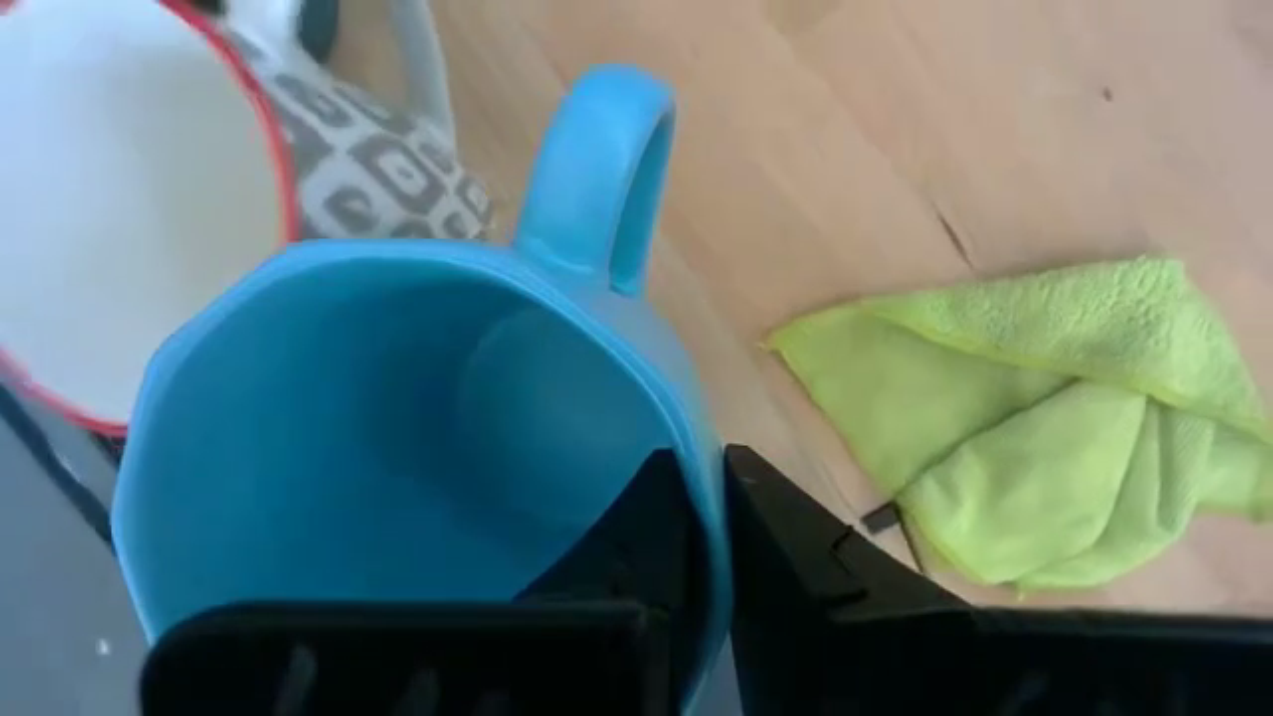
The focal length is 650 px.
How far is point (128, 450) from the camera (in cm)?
9.1
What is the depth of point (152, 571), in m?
0.09
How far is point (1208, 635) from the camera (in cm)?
3.4
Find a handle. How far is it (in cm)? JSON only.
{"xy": [585, 225], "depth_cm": 9.3}
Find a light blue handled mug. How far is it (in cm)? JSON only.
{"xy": [412, 404], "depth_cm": 14.1}
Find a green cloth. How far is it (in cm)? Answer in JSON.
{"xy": [1037, 398], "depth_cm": 30.3}
